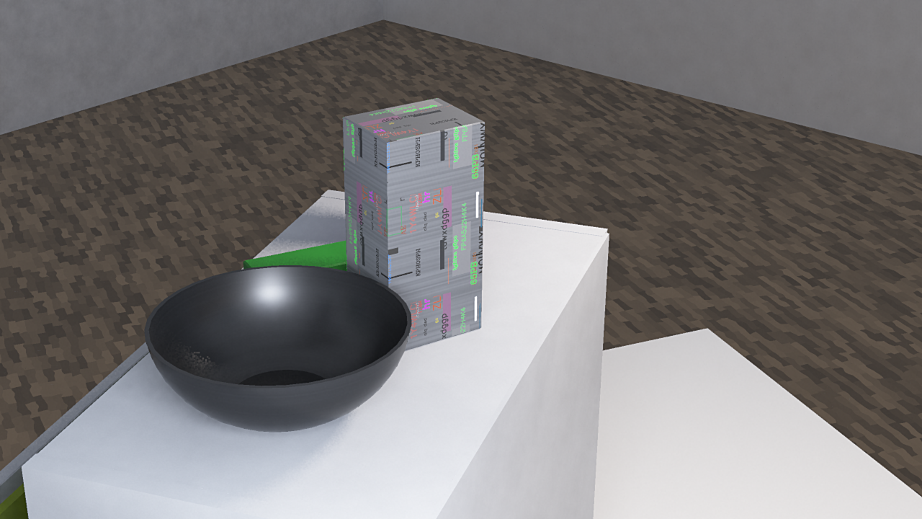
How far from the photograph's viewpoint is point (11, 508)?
1.14 m

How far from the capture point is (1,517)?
3.702ft

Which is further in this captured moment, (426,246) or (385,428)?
(426,246)

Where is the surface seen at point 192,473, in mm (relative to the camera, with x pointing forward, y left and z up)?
(929, 169, -135)

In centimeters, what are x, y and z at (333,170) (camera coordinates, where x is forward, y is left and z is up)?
(435.7, 37.7, 26.2)

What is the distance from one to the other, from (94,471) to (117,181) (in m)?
3.44

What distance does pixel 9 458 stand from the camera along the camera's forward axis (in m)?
2.94

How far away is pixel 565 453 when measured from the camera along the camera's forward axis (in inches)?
48.39

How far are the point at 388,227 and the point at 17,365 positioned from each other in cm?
245.2

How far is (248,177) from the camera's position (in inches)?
169.28

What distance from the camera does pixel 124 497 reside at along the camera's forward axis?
0.92m

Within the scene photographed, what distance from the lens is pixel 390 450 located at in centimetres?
95.6

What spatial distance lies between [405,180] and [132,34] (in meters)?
4.07

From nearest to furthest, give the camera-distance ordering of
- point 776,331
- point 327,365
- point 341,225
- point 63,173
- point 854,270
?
1. point 327,365
2. point 341,225
3. point 776,331
4. point 854,270
5. point 63,173

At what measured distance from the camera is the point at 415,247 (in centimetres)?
104.8

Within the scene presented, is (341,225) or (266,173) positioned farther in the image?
(266,173)

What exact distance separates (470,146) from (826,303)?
2.70 metres
